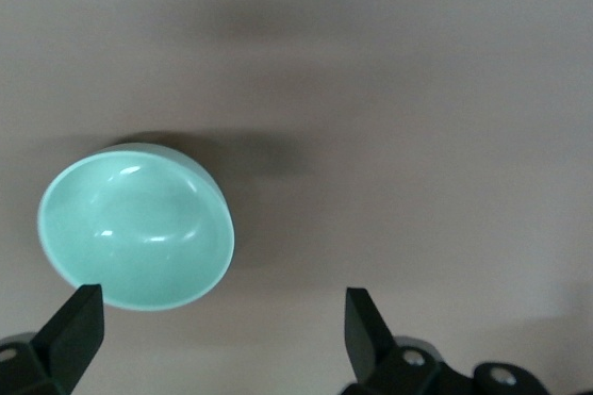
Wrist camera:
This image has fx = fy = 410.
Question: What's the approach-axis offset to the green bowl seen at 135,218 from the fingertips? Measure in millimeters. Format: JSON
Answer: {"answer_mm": 172}

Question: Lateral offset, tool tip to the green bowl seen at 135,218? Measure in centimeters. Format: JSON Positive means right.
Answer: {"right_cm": -8.5}

